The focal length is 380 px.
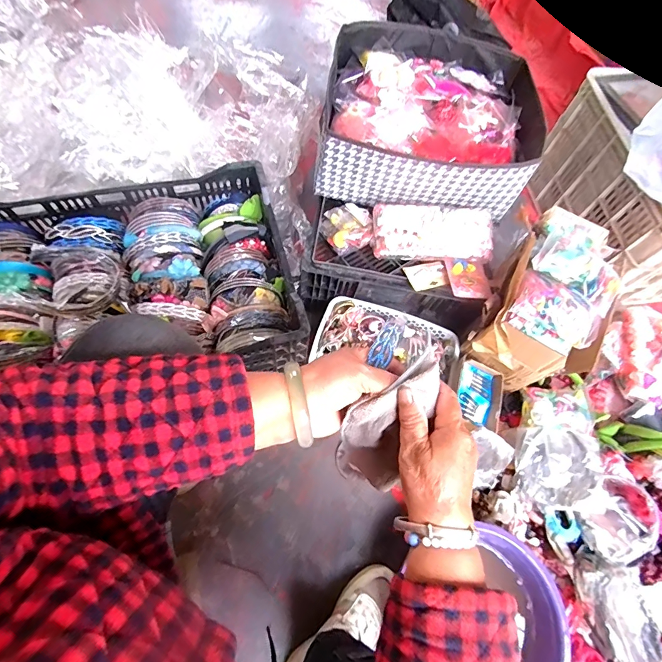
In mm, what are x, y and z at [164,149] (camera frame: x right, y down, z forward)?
(-376, -410, 859)

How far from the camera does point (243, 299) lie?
72.7 cm

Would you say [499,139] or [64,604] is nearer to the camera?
[64,604]

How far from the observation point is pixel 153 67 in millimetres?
931

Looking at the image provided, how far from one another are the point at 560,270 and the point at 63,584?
0.73 meters

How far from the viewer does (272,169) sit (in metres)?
0.96

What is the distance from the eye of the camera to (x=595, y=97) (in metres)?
0.90

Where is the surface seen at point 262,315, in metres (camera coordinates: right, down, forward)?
(-0.125, -0.029, 0.693)

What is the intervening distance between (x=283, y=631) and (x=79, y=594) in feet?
1.98

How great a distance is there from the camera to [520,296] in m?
0.64

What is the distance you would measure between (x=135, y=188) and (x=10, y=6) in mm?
970

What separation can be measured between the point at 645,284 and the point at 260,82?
1119 millimetres

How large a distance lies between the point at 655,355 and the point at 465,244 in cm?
53.5

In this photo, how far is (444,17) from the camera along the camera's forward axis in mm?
1197

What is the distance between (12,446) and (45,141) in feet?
2.83

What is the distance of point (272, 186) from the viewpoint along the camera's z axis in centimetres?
92.1

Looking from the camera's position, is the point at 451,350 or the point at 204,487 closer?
the point at 204,487

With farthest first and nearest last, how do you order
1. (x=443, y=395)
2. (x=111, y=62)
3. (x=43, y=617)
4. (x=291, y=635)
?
(x=111, y=62)
(x=291, y=635)
(x=443, y=395)
(x=43, y=617)

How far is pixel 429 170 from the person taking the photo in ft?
2.20

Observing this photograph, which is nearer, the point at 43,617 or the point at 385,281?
the point at 43,617

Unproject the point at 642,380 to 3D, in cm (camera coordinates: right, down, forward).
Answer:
(68.8, 11.0, 83.6)

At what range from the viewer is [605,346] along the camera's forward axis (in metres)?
0.90

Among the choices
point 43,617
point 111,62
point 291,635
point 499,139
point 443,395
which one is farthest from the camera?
point 111,62
